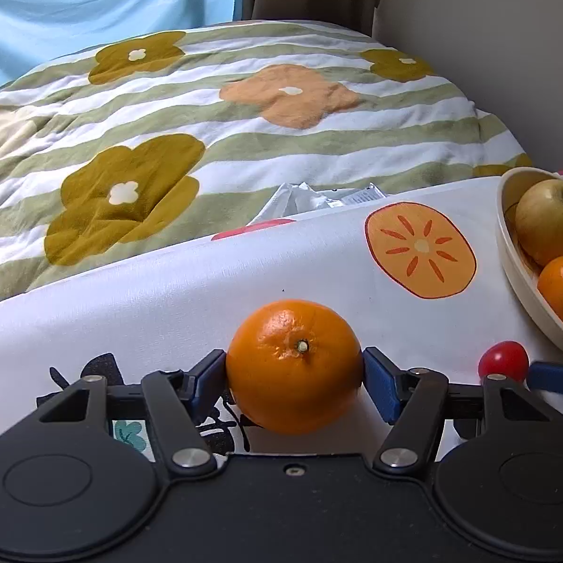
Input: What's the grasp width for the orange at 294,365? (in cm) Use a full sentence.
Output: The orange at 294,365 measures 5.4 cm across.
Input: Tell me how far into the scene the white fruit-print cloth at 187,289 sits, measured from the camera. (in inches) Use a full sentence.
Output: The depth of the white fruit-print cloth at 187,289 is 7.9 in.
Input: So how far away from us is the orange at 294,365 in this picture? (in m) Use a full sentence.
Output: In this image, the depth of the orange at 294,365 is roughly 0.126 m.
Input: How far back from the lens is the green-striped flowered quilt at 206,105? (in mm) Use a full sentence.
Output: The distance from the camera to the green-striped flowered quilt at 206,105 is 616 mm.
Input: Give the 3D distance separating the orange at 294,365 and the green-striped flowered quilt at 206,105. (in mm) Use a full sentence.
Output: The orange at 294,365 and the green-striped flowered quilt at 206,105 sit about 636 mm from each other.
